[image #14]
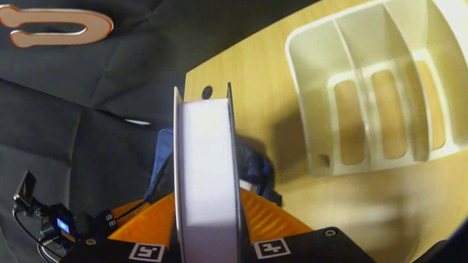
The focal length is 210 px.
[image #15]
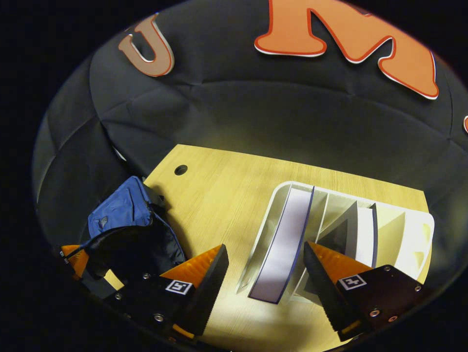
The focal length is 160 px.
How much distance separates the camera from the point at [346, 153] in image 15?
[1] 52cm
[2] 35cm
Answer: [2]
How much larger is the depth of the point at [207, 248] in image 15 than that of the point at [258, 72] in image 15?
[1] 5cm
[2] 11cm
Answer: [2]
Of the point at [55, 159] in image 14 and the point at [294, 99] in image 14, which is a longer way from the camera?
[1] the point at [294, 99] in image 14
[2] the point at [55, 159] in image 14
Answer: [2]
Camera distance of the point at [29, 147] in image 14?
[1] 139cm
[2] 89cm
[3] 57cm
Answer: [3]
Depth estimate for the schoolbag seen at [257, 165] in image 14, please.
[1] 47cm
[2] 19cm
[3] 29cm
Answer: [1]
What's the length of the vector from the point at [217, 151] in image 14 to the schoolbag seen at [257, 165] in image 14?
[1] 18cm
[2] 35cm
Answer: [2]
